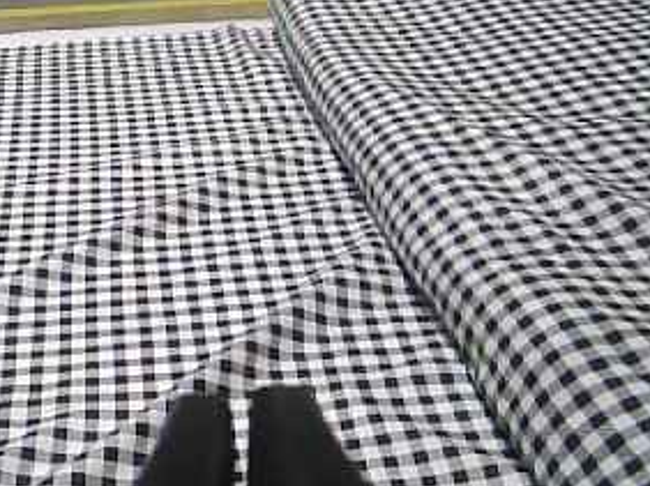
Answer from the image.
Distance from camera to the spot at (353, 107): does it exceed 0.55 metres?
yes
Quick one: the spot at (217, 28) or the spot at (206, 261), which is farther out from the camera?
spot at (217, 28)
Where along the depth axis is the spot at (501, 362), counting from the camera? Measure in m. Number only.
0.797
Is the spot at (17, 238) more distant from the camera than 2 metres?
no
Need depth of the spot at (641, 196) from the camera. Measure in m. Number only.
0.934
For this image, determine the depth of the spot at (224, 302). Measure in m. Number only.
0.938
Estimate the true distance between the spot at (501, 362) and the spot at (17, 238). Measure in m. Number only.
0.462
